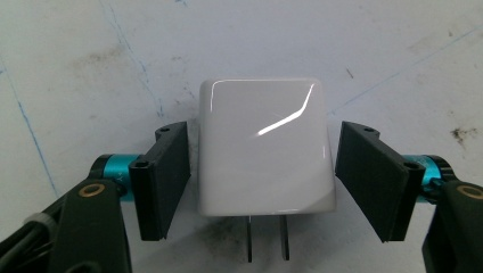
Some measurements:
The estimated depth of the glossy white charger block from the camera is 3 in.
